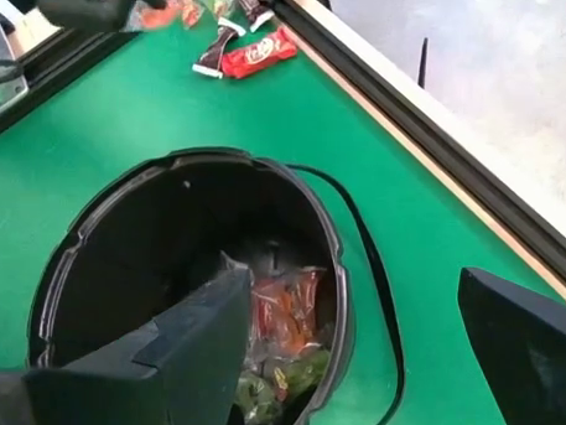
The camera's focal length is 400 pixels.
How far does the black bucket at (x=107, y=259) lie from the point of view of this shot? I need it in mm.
271
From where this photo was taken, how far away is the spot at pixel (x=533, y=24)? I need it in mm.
1335
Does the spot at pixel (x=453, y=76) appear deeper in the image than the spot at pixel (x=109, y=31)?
Yes
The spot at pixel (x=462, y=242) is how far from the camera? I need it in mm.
305
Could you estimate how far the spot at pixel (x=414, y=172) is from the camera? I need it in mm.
340
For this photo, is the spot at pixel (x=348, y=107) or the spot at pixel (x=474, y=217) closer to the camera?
spot at pixel (x=474, y=217)
